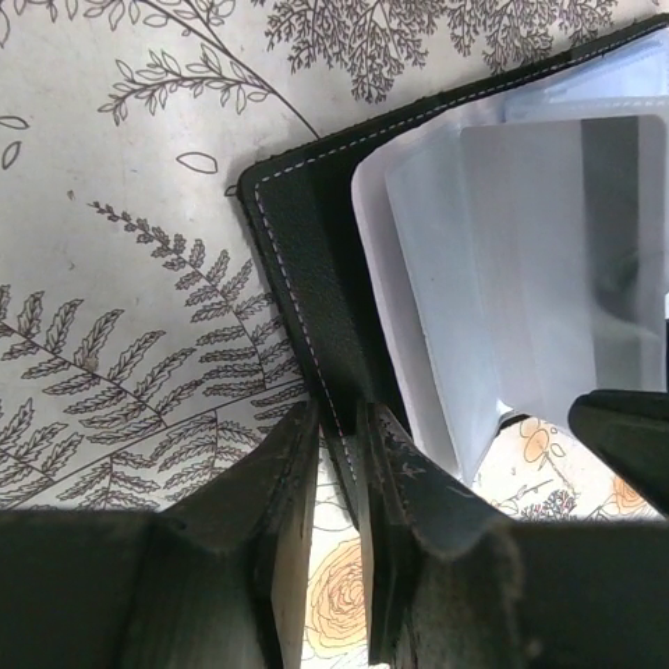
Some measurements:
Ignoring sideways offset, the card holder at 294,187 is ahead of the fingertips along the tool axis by 2.8 cm.
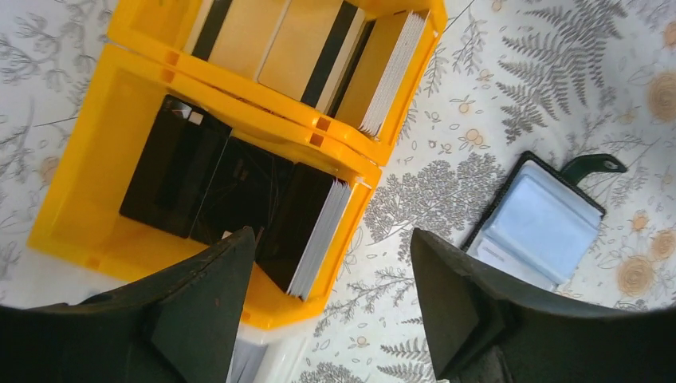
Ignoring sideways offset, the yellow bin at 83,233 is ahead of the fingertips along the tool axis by 2.7 cm.
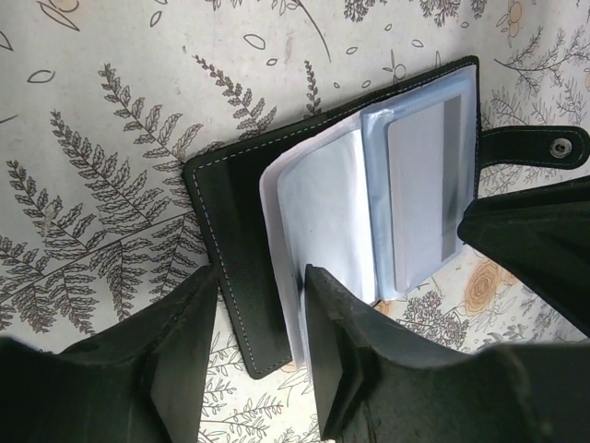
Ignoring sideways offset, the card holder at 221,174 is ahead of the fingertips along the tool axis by 2.1 cm.
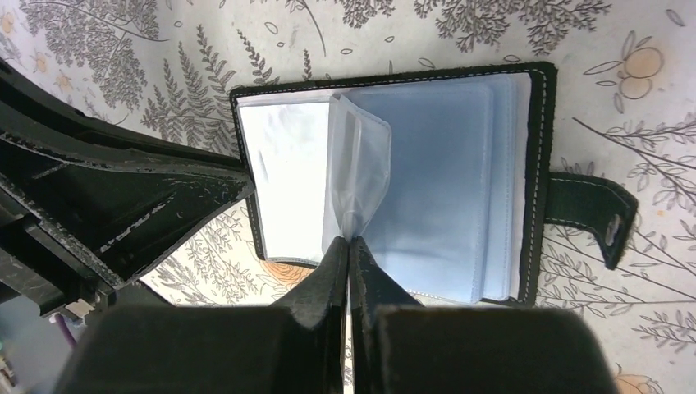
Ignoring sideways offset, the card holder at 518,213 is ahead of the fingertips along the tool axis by 0.6 cm.
